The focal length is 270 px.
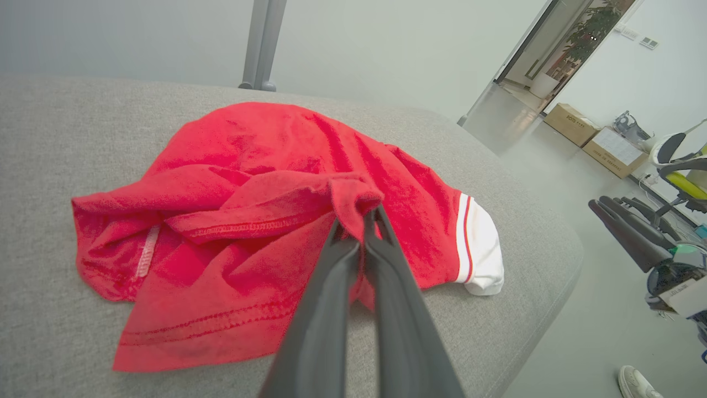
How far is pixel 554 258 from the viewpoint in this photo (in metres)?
0.410

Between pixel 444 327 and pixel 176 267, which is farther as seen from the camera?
pixel 444 327

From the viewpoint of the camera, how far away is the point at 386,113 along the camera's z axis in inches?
20.95

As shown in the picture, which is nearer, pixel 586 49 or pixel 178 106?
pixel 178 106

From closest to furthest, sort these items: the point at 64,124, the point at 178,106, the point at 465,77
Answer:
the point at 64,124
the point at 178,106
the point at 465,77

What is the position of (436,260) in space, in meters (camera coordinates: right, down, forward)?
(0.076, 0.063, 0.245)

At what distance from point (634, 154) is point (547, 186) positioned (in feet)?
5.122

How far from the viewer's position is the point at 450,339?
0.782ft

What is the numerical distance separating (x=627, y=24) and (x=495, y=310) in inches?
148.50

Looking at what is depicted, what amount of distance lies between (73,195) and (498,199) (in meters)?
0.532

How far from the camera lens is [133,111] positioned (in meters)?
0.255

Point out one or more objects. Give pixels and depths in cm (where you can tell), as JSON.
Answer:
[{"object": "shoe", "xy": [635, 382], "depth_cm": 68.6}, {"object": "garment", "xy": [248, 220]}]

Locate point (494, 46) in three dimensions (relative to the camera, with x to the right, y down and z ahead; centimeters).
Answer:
(45.7, -46.8, 85.7)

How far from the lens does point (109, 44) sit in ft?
1.489

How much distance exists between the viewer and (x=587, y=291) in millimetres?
1031

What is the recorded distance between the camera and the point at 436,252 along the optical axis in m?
0.247

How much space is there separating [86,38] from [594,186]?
2.889 m

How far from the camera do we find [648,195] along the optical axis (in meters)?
2.404
